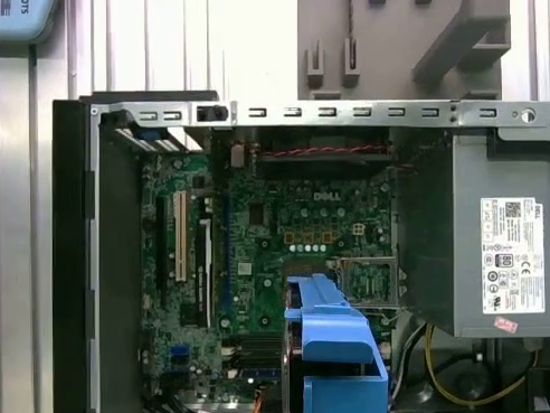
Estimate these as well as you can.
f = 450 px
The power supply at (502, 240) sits 11.4 in from the camera.
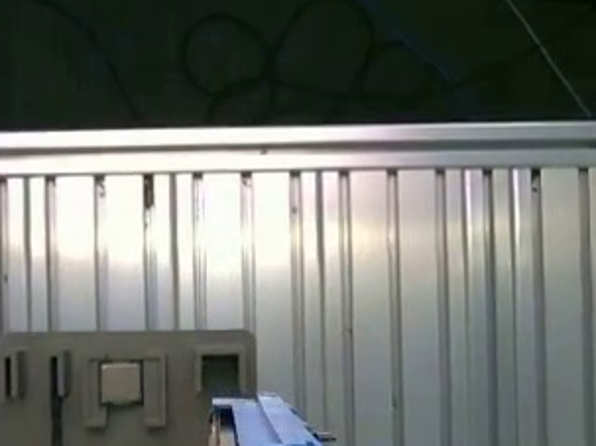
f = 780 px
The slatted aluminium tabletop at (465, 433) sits 25.1 in from the camera.
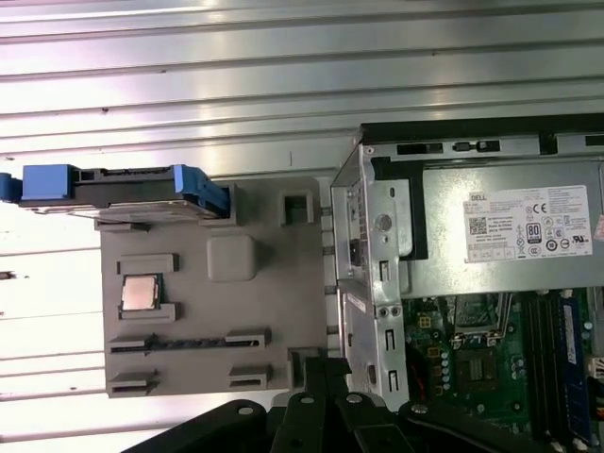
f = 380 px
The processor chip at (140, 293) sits 14.0 in from the camera.
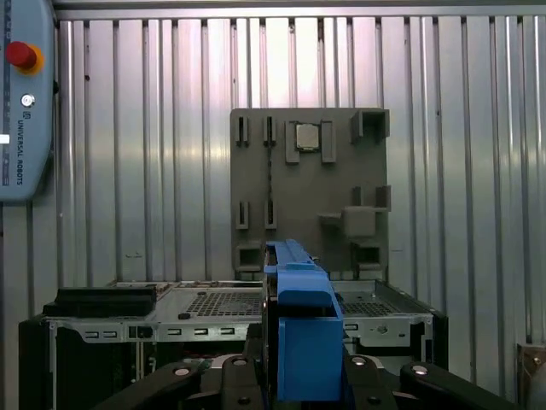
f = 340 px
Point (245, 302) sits 13.4 in from the camera.
